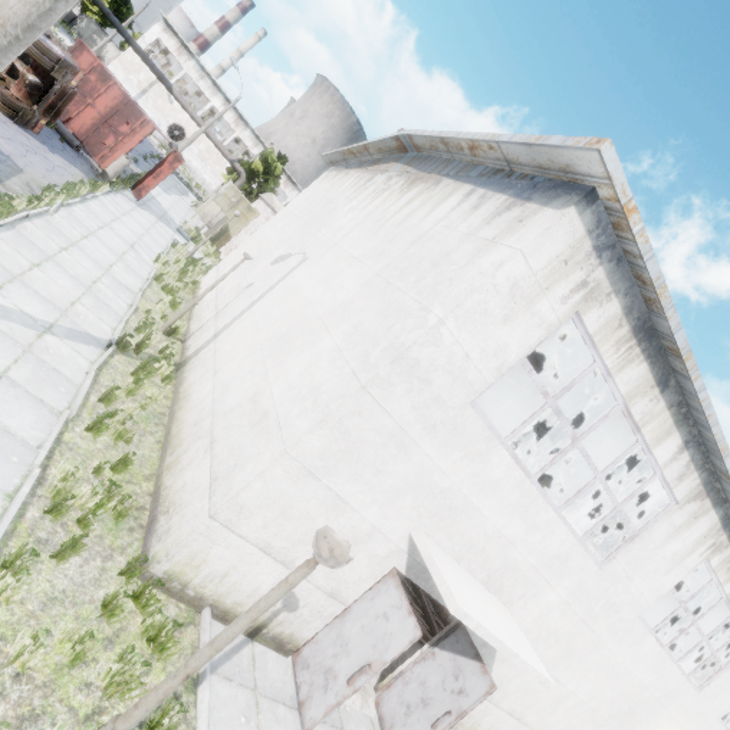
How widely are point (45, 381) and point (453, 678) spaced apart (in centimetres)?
851

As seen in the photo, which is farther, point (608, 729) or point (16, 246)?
point (608, 729)

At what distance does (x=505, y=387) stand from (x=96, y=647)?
2293 cm

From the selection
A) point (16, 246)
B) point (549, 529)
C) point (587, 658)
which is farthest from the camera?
point (587, 658)

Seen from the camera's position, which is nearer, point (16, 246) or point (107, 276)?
point (16, 246)

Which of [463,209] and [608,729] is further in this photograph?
[608,729]

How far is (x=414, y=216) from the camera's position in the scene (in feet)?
30.5

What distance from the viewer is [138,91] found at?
5210 cm

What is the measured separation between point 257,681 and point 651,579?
8.49 metres

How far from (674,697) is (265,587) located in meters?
13.1

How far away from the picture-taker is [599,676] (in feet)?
36.5

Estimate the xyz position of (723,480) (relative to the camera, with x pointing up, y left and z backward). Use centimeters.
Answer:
(-231, -727, -917)

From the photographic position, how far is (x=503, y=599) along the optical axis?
883cm

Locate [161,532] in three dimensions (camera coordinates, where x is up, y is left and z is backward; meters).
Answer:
(-2.36, 2.89, -6.75)

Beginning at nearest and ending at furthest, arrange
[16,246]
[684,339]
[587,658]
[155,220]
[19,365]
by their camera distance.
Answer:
1. [684,339]
2. [19,365]
3. [16,246]
4. [587,658]
5. [155,220]

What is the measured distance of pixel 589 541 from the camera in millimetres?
34747

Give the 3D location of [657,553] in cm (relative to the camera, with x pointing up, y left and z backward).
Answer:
(-399, -624, -976)

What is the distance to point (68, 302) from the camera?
9.93 metres

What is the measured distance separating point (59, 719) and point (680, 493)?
10.3 m

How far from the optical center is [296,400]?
22.8 ft

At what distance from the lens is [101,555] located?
6.12 metres

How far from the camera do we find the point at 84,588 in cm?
559

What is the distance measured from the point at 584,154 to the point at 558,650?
1002cm
